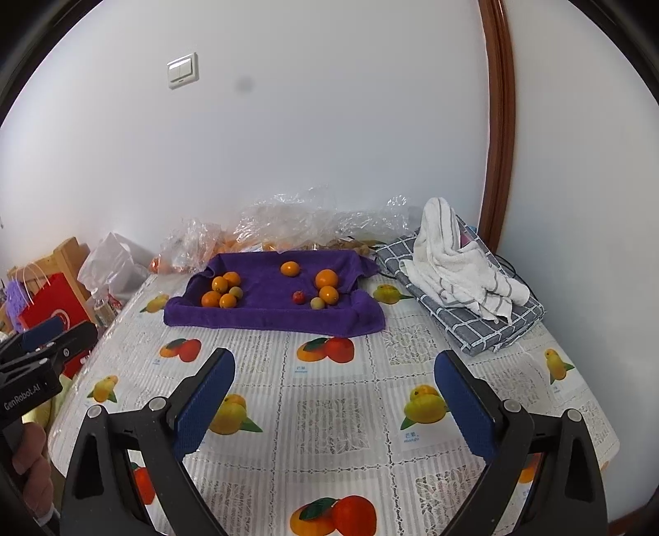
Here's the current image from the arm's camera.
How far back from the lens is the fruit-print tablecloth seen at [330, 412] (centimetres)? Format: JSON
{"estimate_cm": 27.2}
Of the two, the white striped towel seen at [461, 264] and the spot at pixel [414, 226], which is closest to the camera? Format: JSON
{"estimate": "white striped towel seen at [461, 264]"}
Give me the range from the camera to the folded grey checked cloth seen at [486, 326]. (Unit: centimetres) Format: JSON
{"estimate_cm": 34.1}
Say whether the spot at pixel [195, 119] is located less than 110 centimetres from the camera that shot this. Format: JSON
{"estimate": true}
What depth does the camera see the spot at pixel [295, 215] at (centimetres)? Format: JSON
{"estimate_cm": 59.1}
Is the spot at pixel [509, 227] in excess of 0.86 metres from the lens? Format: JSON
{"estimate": false}
